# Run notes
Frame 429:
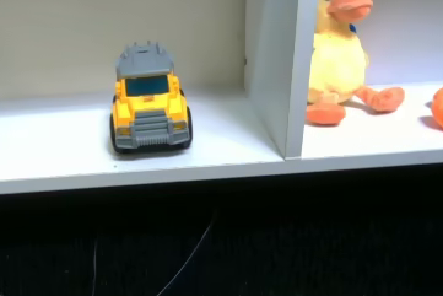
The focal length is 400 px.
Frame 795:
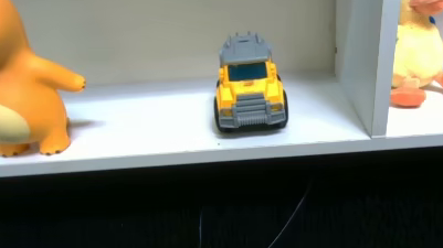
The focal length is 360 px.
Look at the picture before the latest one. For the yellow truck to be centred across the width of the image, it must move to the right.
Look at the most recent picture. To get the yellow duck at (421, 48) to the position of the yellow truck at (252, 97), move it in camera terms 15.7 centimeters left, 5.4 centimeters down and 3.7 centimeters back.
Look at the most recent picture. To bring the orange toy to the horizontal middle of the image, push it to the right.
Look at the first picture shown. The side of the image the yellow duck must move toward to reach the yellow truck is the left.
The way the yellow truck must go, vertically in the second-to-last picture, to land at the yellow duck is up.
